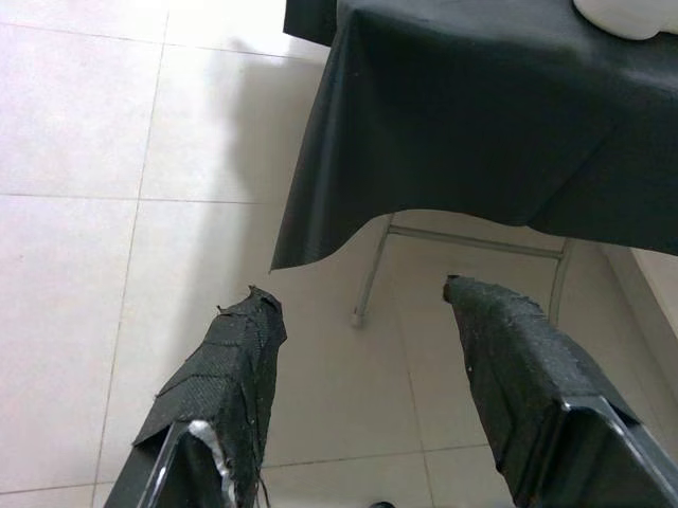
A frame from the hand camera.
### how far away is the spot at (76, 437) from the camera in this shot
Tell me briefly.
The spot at (76, 437) is at a depth of 685 mm.

### Can you tell if the spot at (221, 395) is more than 30 mm away from the camera? Reply YES or NO.
YES

### what depth is the spot at (153, 356) at
Tell me briefly.
From where the picture was taken, the spot at (153, 356) is about 771 mm away.

### Estimate depth: the spot at (514, 491). Tell me briefly.
The spot at (514, 491) appears at a camera distance of 71 mm.

### How far into the scene is the spot at (217, 151), counting from the camera? Tell me briefly.
The spot at (217, 151) lies at roughly 1007 mm from the camera.

### Quick one: depth of the spot at (242, 237)? Tell me briefly.
From where the picture was taken, the spot at (242, 237) is about 918 mm away.

### What distance is the spot at (417, 422) from the camera at? Tell me briefly.
The camera sees the spot at (417, 422) at a depth of 828 mm.

